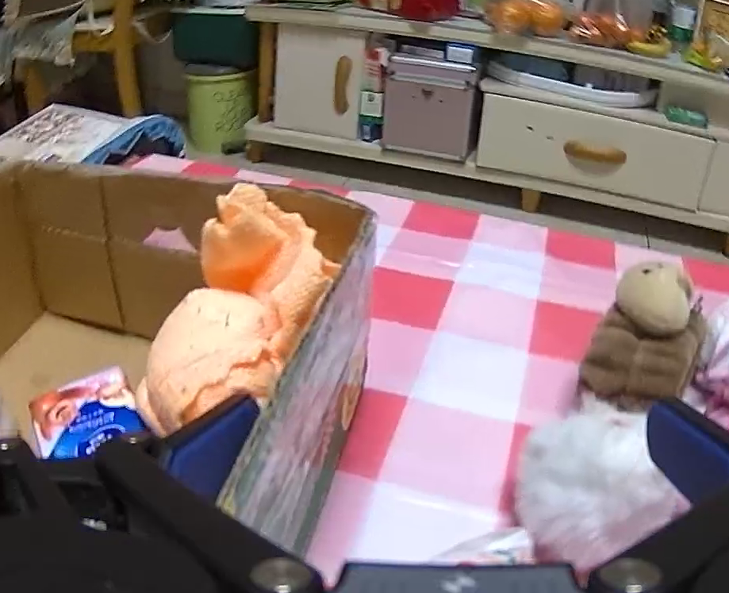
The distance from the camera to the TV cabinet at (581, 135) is 114.5 centimetres.
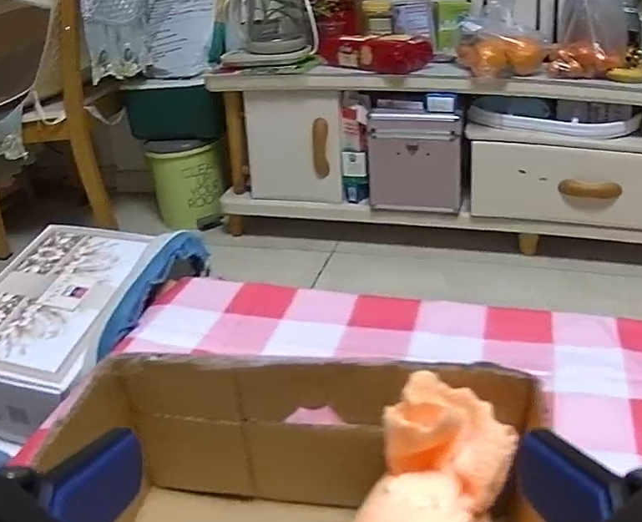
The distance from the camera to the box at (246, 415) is 28.8 centimetres.
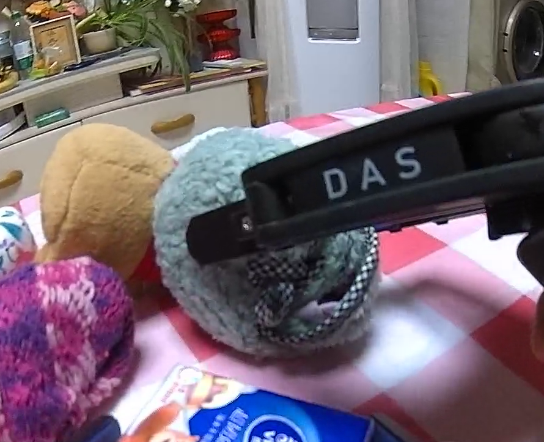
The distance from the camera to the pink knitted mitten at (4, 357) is 12.0 centimetres.
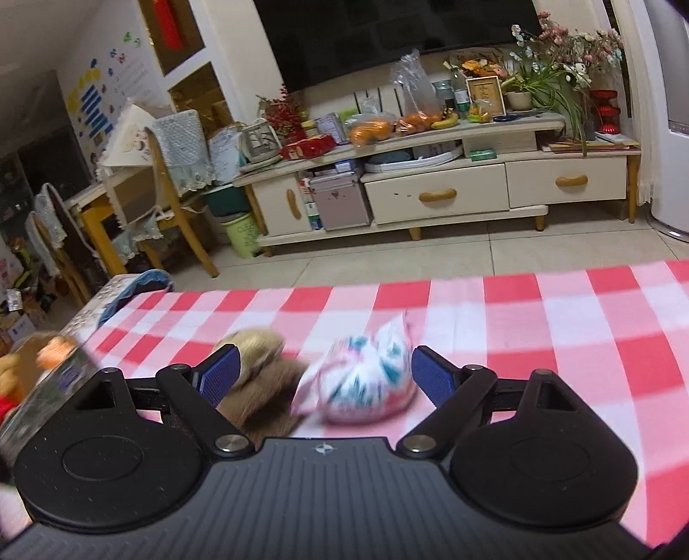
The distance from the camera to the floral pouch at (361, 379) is 17.8 centimetres.
